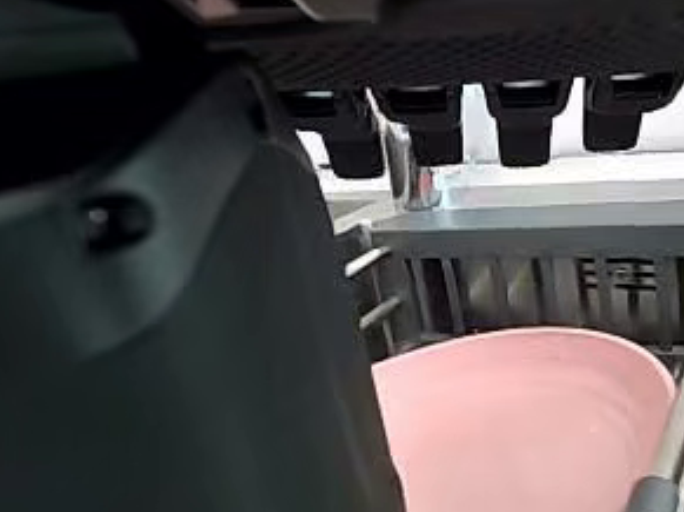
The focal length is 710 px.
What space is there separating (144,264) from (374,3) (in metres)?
0.027

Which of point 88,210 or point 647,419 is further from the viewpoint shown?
point 647,419

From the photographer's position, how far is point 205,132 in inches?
2.32

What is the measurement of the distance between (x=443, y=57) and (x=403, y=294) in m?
0.335

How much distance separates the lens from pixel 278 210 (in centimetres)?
6.5

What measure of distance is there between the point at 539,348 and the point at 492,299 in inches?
3.67

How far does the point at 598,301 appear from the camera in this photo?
0.328 metres

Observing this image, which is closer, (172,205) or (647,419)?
(172,205)

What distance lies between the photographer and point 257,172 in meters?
0.064

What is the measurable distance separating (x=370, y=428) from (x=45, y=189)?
0.041 meters

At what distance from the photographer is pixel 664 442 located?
0.584 feet

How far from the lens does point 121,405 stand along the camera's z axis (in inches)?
2.16

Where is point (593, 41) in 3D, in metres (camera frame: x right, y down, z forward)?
(0.025, -0.022, 0.068)

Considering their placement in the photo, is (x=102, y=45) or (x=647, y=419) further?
(x=647, y=419)

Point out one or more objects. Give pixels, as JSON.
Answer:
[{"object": "dish", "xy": [522, 475]}]

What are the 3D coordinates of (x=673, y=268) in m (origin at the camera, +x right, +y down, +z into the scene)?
(0.147, 0.006, 0.294)

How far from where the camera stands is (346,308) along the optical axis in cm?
7.6

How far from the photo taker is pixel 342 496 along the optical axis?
7.0 cm
